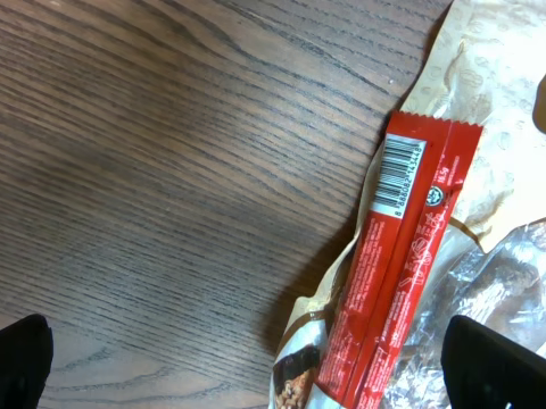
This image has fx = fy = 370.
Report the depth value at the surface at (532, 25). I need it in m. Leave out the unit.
0.150
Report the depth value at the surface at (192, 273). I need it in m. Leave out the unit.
0.169
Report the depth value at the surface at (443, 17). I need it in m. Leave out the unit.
0.156
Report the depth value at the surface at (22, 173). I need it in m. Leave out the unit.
0.147
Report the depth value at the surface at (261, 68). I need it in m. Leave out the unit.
0.151
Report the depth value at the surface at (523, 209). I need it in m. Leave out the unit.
0.155
